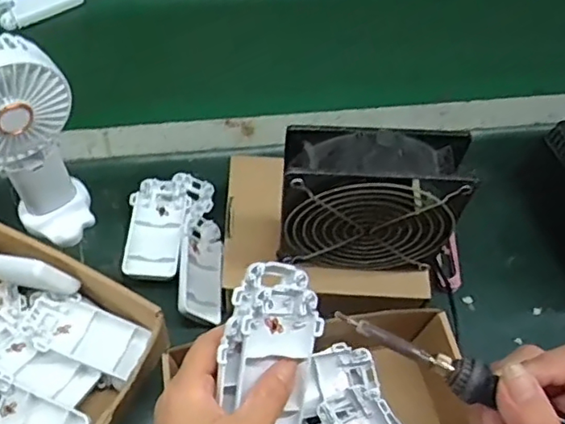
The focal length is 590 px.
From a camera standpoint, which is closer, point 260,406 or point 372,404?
point 260,406

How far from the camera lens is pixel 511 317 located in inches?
19.72

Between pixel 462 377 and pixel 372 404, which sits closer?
pixel 462 377

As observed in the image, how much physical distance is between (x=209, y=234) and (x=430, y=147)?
215 mm

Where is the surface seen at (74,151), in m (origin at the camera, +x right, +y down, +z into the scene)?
(-0.201, -0.058, 0.563)

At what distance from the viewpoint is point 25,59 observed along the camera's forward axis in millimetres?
385

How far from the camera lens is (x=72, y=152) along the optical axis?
22.12 inches

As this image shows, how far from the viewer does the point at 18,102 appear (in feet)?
1.31

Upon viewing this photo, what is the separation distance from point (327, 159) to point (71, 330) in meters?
0.23

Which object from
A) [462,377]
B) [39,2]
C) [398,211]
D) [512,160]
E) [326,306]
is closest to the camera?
[462,377]

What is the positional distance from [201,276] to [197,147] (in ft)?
0.50

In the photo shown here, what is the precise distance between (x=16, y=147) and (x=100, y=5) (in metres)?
0.33

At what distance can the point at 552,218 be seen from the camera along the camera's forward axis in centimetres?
53.3

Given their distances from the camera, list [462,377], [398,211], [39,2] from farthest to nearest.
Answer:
[39,2]
[398,211]
[462,377]

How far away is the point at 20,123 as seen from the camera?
1.328 ft

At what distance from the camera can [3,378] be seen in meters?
0.41

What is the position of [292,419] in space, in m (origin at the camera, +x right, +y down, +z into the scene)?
(0.006, 0.131, 0.359)

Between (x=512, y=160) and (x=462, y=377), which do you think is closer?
(x=462, y=377)

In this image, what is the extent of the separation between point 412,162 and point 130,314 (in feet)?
0.77

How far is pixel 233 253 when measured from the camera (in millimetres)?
465

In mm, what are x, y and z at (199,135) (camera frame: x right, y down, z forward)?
(-83, -74, 587)

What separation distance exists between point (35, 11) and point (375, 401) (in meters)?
0.55

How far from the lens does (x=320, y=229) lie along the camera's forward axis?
41.8cm
